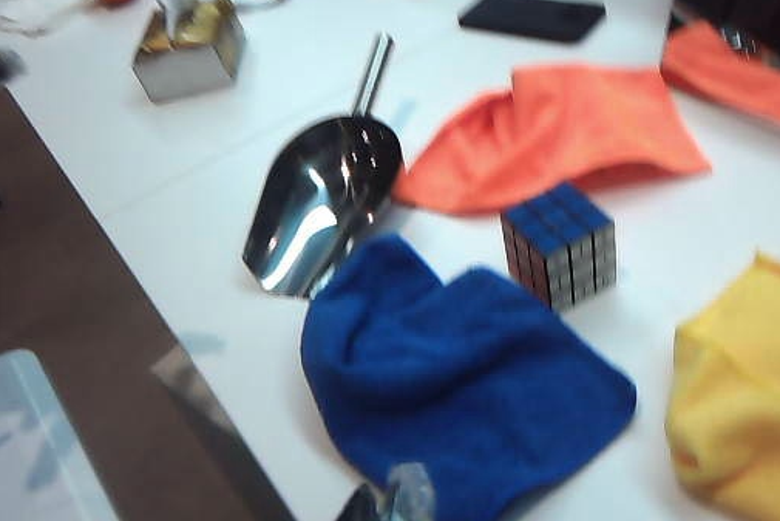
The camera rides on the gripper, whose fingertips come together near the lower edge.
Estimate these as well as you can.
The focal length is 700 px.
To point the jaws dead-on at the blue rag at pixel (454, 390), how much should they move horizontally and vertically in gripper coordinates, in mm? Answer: right 7 millimetres, down 236 millimetres
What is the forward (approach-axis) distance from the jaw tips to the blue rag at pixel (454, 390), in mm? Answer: ~257 millimetres
